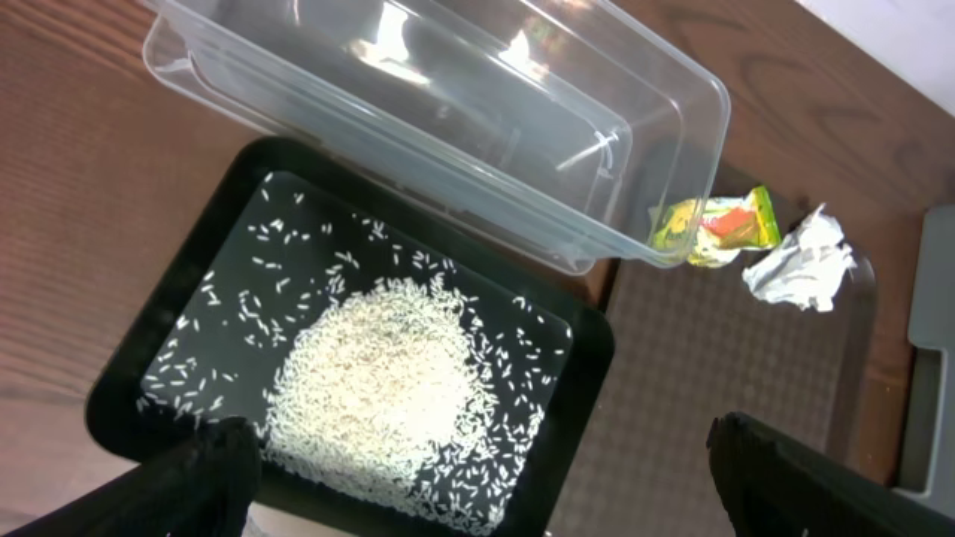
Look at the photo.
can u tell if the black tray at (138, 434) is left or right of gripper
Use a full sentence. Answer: The lateral correction needed for the black tray at (138, 434) is to the left.
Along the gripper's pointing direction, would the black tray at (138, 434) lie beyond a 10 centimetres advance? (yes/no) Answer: yes
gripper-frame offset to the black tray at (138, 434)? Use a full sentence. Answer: It's 19.0 centimetres to the left, 12.8 centimetres down and 12.7 centimetres forward.
